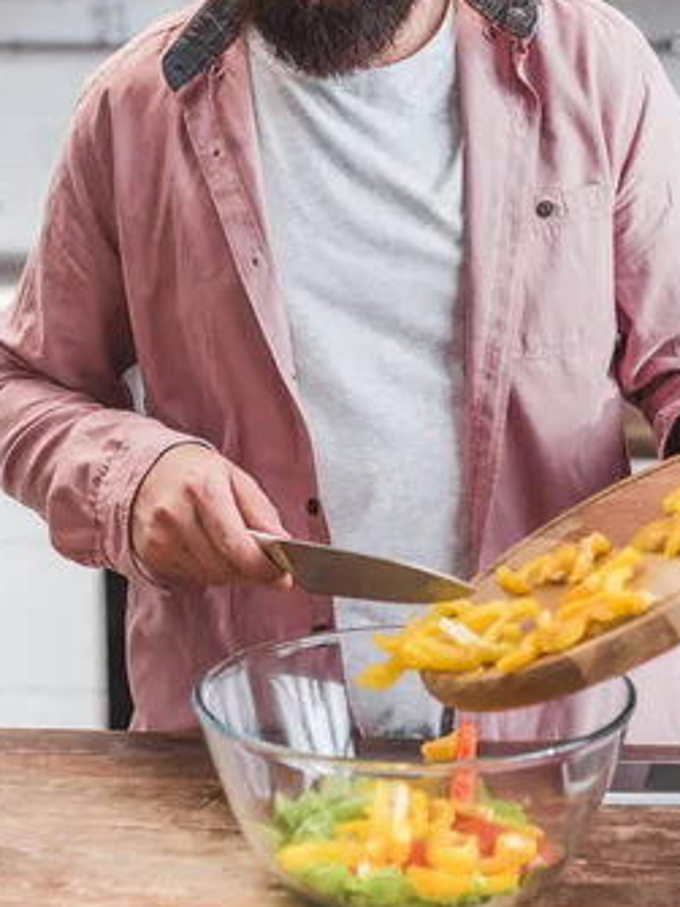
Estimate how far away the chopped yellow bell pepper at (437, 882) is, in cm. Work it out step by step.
Endpoints: (406, 878), (477, 886)
True size ≈ 4.6 cm
Apparent size = √((477 − 406)² + (886 − 878)²) = 71 px
Focal length ≈ 2260 px
Distance = focal length × true size / apparent size = 2260 × 4.6 / 71 = 146.4 cm
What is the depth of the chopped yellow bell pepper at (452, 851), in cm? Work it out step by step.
Endpoints: (426, 850), (479, 850)
True size ≈ 3.4 cm
Apparent size = 479 − 426 = 53 px
Distance = focal length × true size / apparent size = 2260 × 3.4 / 53 = 145.0 cm
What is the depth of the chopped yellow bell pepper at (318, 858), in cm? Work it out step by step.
Endpoints: (278, 858), (358, 853)
True size ≈ 5.3 cm
Apparent size = √((358 − 278)² + (858 − 853)²) = 80 px
Distance = focal length × true size / apparent size = 2260 × 5.3 / 80 = 149.7 cm
